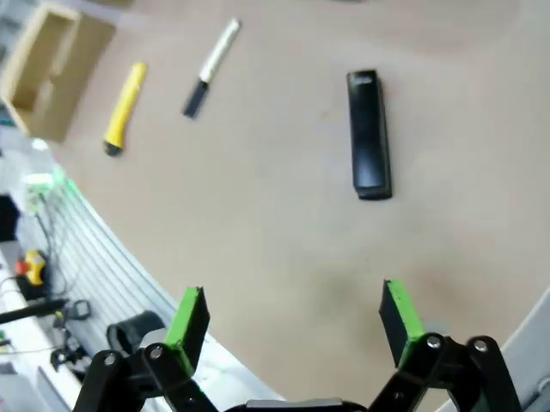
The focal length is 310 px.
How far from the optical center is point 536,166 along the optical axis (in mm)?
226

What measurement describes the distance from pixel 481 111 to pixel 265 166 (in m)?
0.23

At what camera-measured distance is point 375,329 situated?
0.29 meters

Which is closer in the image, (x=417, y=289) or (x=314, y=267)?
(x=417, y=289)

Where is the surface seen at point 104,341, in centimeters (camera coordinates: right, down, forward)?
(-43.3, 32.7, 66.6)

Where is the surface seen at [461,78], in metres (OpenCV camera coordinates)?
(0.184, -0.132, 0.251)

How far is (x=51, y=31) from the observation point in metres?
0.46

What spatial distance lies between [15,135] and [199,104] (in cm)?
244.4

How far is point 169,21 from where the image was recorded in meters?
0.39

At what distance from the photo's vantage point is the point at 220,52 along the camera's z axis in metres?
0.35

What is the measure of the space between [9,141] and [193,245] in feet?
8.13

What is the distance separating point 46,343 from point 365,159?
907 mm

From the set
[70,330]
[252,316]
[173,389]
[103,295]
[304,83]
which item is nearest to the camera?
[173,389]

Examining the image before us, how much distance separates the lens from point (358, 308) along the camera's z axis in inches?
11.85

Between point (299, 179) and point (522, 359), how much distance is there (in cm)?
39.9

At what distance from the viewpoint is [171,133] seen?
0.38 m

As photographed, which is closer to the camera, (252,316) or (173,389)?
(173,389)

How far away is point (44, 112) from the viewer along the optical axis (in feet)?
1.37

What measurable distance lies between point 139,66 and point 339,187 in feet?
1.11

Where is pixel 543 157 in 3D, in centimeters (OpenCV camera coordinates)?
(26.3, -5.4, 22.2)

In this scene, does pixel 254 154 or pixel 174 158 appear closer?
pixel 254 154

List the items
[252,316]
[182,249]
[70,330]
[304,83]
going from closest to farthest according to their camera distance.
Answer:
[304,83] < [252,316] < [182,249] < [70,330]

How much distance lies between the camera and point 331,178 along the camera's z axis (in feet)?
1.01
